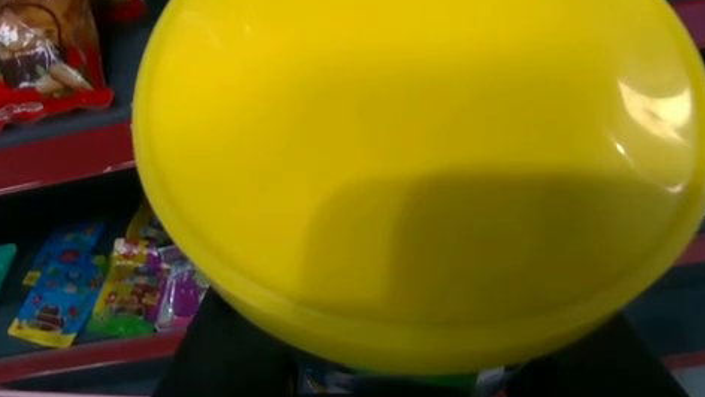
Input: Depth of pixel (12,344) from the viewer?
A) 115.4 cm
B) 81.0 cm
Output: B
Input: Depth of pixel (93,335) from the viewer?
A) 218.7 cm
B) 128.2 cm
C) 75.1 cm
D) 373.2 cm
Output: C
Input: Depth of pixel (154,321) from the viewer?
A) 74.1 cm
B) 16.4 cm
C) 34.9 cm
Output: A
